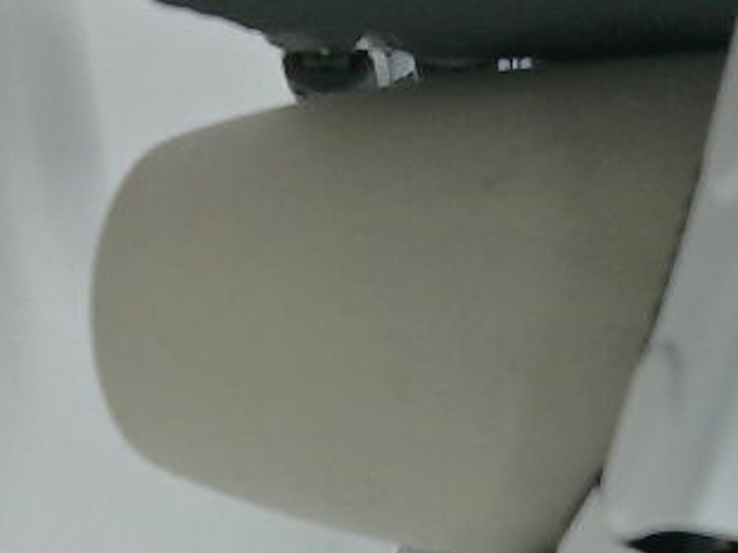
In camera coordinates, the spot at (x=162, y=328) has a depth of 5.8 inches.
The distance between the camera and the spot at (x=596, y=497) comes out to 4.3 inches.
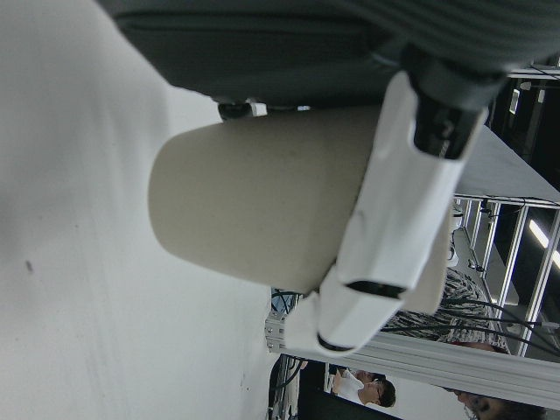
In camera coordinates, the spot at (x=282, y=150) has a depth of 5.0 inches.
The distance between the camera and the spot at (x=243, y=111) comes out to 6.7 inches.
